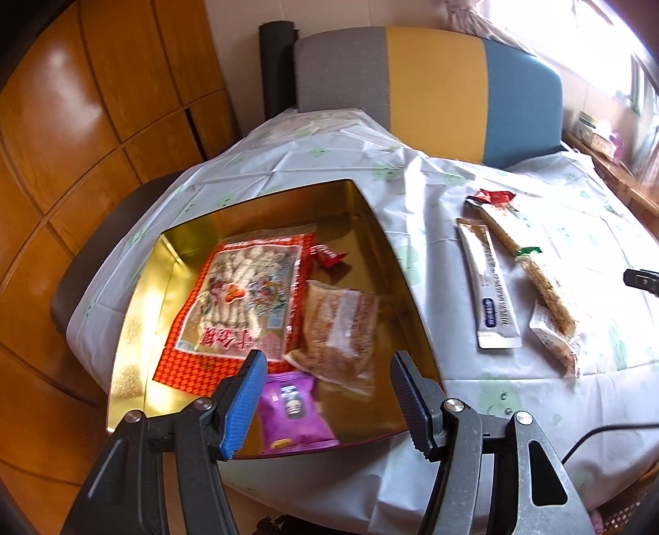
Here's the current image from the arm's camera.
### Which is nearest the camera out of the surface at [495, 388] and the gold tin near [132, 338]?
The surface at [495, 388], I think.

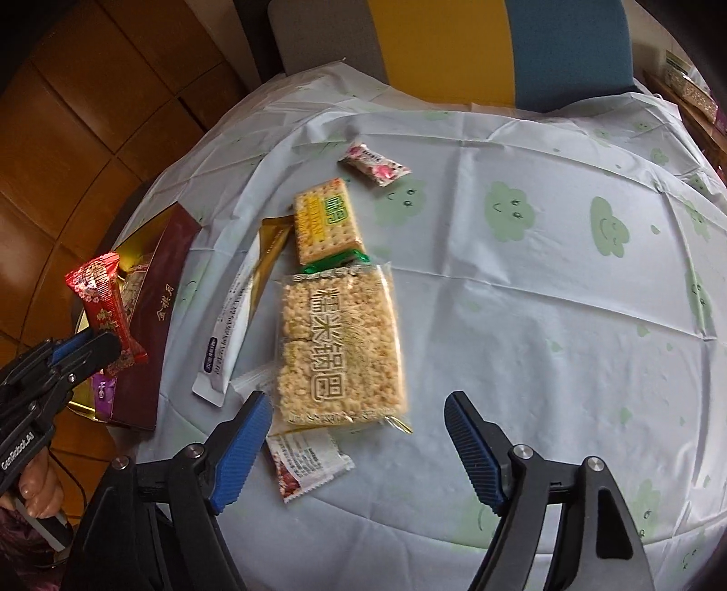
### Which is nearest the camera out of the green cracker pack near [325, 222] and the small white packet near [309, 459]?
The small white packet, I think.

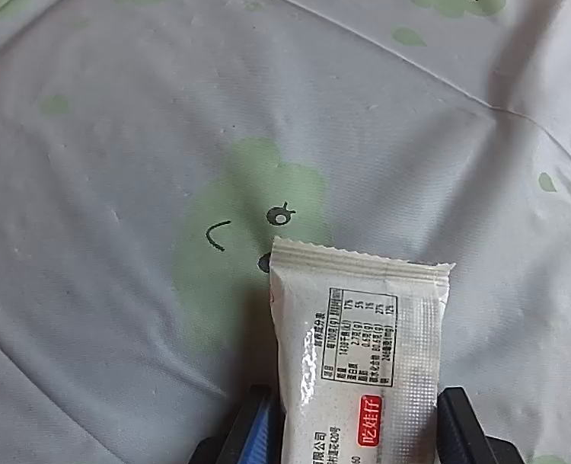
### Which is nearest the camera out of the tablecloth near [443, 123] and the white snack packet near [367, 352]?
The white snack packet, I think.

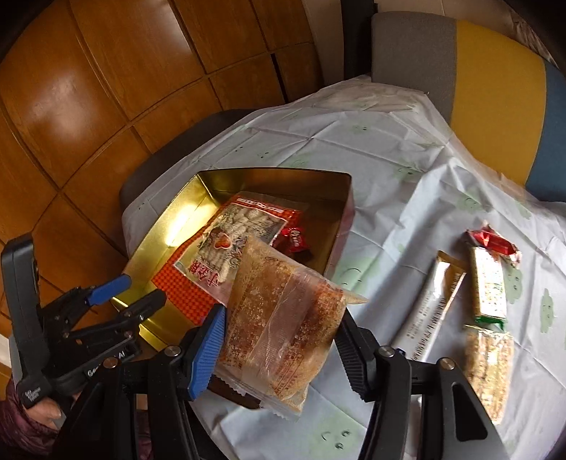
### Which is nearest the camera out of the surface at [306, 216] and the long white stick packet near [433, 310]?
The long white stick packet near [433, 310], I think.

